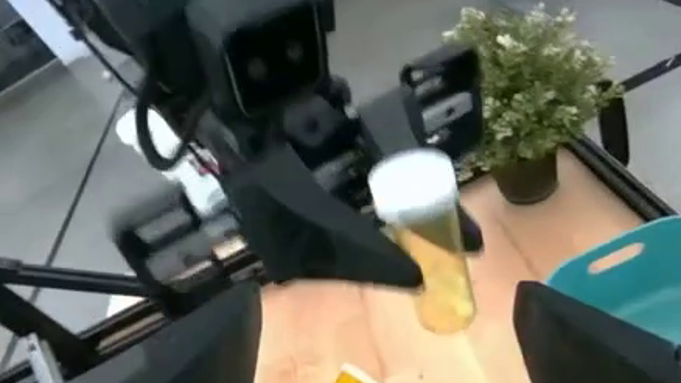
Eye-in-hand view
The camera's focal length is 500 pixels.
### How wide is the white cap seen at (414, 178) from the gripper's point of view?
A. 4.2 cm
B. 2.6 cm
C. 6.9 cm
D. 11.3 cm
B

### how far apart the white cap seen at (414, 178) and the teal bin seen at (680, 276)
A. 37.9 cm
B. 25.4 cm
A

